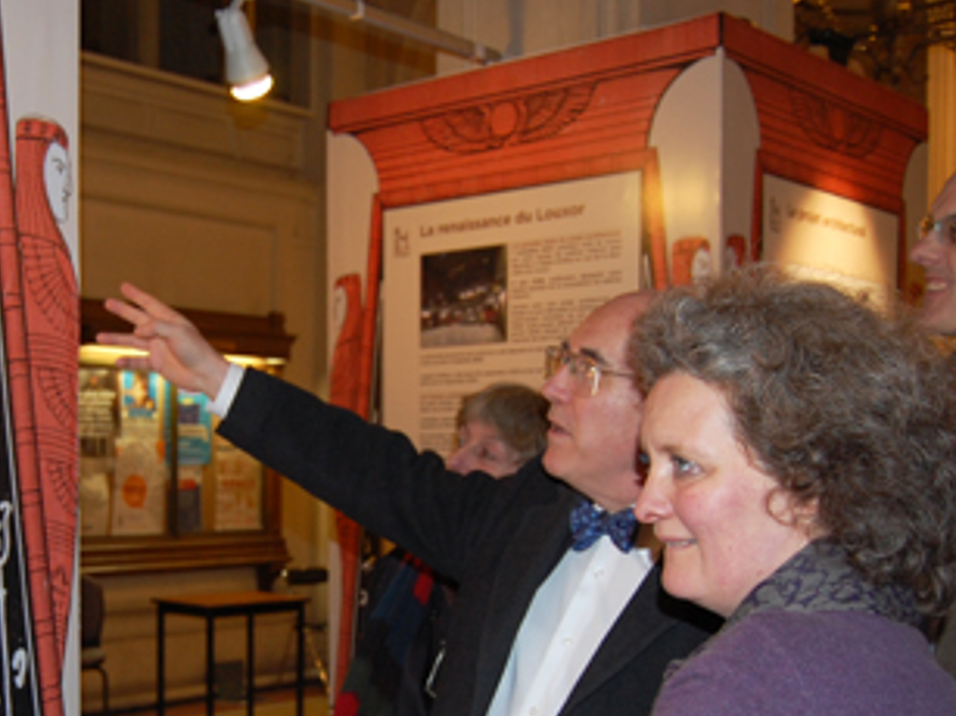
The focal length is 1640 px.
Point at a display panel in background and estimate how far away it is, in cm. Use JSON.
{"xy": [496, 291], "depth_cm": 407.4}
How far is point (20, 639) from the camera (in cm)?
236.6
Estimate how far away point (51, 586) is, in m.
2.40
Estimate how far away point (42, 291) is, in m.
2.37
